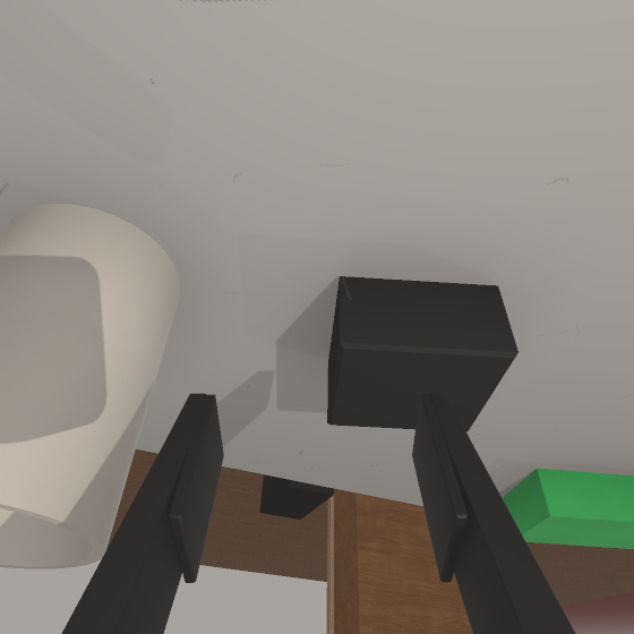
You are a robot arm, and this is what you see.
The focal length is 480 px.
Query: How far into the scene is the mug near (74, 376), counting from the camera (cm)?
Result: 12.7 cm
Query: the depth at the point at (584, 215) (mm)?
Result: 158 mm
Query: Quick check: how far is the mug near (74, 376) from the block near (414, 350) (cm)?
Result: 10.3 cm
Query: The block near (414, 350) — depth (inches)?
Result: 6.3 in
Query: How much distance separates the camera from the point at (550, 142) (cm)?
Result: 13.9 cm
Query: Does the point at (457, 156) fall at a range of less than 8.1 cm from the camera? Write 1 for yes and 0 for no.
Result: 0
